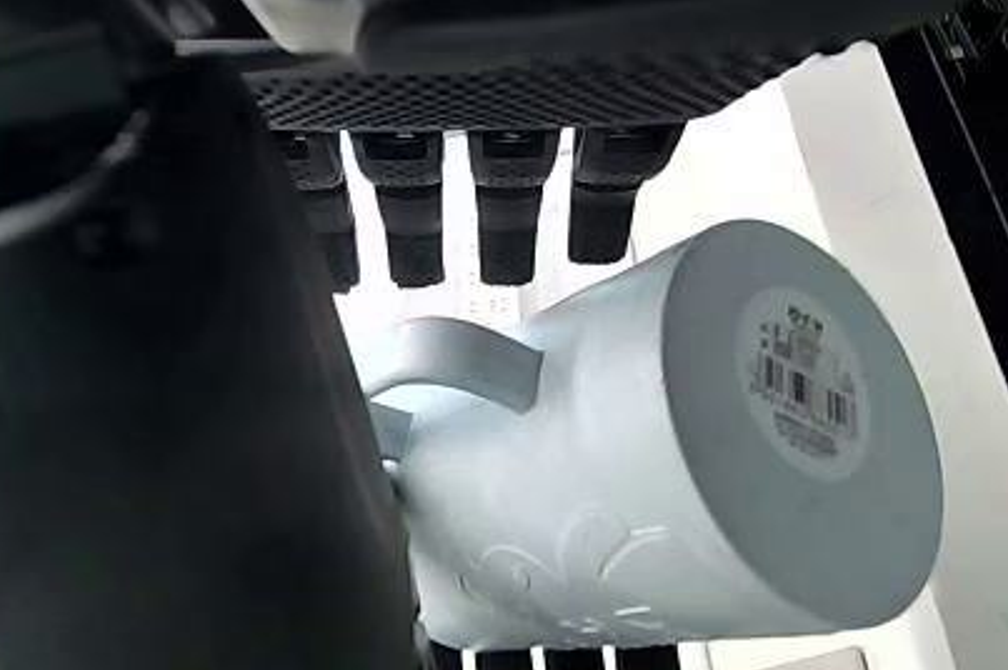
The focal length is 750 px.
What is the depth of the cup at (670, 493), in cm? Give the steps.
Real span ≈ 6.5 cm
Endpoints: (615, 276), (708, 639)
Span in the image = √((708 − 615)² + (639 − 276)²) = 375 px
Distance = focal length × real span ÷ span in the image = 750 × 6.5 ÷ 375 = 13.0 cm
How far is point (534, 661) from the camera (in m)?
0.189
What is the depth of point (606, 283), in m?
0.140
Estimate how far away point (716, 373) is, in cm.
12.2
